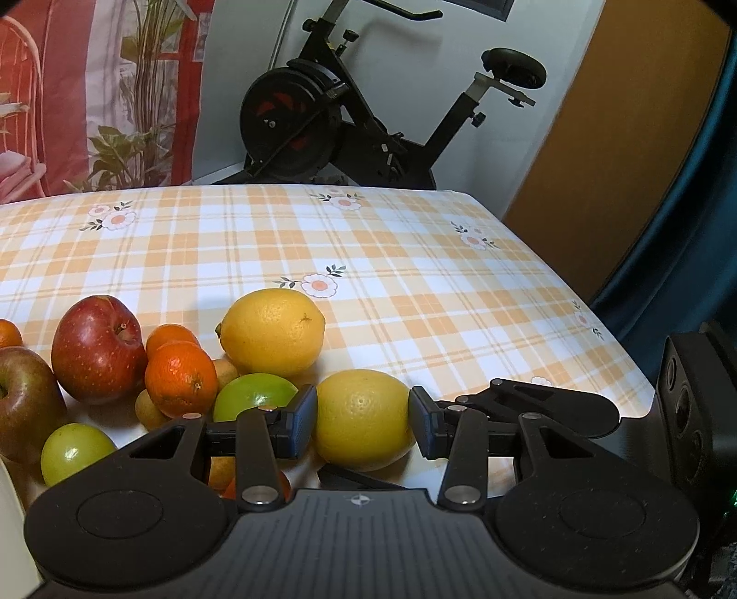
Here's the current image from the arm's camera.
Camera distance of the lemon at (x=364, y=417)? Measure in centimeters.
around 14.5cm
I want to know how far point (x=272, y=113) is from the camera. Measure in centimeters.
around 114.0cm
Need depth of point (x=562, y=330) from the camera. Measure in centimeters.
around 34.2cm
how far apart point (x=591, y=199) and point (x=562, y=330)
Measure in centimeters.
around 49.2cm
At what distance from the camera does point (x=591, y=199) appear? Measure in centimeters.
around 62.2cm
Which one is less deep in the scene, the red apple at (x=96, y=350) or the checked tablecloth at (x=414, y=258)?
the red apple
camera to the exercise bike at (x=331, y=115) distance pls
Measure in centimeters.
around 107.4cm
